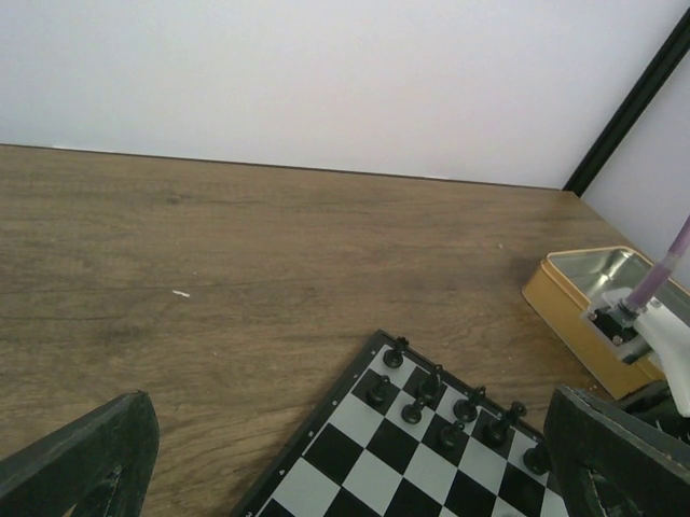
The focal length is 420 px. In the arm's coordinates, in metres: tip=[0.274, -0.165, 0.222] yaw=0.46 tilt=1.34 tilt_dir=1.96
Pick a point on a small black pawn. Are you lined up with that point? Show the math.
Small black pawn: pixel (394, 355)
Spot straight below the gripper: below the picture
Offset right in the picture ≈ 0.091 m
Offset up in the picture ≈ 0.178 m
Picture right, in the arm's axes = (cos(yaw), sin(yaw)) = (cos(0.46), sin(0.46)) = (0.896, 0.444)
Picture up, in the arm's axes = (-sin(yaw), cos(yaw)) = (-0.444, 0.896)
Move = offset right * picture right + offset up * picture up = 0.091 * (0.896, 0.444) + 0.178 * (-0.444, 0.896) = (0.003, 0.200) m
Target = tip + move = (0.274, -0.165) + (0.003, 0.200) = (0.277, 0.035) m
Length of the move = sqrt(0.003^2 + 0.200^2) = 0.200 m
Lined up (within 0.02 m)? 0.200 >= 0.02, so no
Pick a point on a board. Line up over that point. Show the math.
Board: pixel (356, 460)
Spot straight below the gripper: below the picture
Offset right in the picture ≈ 0.058 m
Offset up in the picture ≈ 0.088 m
Picture right, in the arm's axes = (cos(yaw), sin(yaw)) = (cos(0.46), sin(0.46)) = (0.896, 0.444)
Picture up, in the arm's axes = (-sin(yaw), cos(yaw)) = (-0.444, 0.896)
Move = offset right * picture right + offset up * picture up = 0.058 * (0.896, 0.444) + 0.088 * (-0.444, 0.896) = (0.013, 0.105) m
Target = tip + move = (0.274, -0.165) + (0.013, 0.105) = (0.287, -0.060) m
Length of the move = sqrt(0.013^2 + 0.105^2) = 0.106 m
Already lined up (within 0.02 m)? 0.106 >= 0.02, so no
